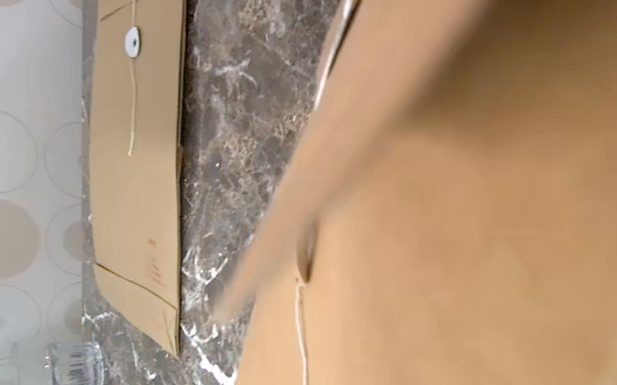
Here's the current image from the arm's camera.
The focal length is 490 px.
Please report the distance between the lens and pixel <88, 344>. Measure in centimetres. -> 62.3 cm
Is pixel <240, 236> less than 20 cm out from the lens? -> No
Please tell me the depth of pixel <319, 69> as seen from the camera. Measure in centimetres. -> 25.2 cm
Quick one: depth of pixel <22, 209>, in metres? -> 0.732 m
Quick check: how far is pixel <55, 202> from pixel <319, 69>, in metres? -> 0.630 m
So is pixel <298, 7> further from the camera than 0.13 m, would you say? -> Yes
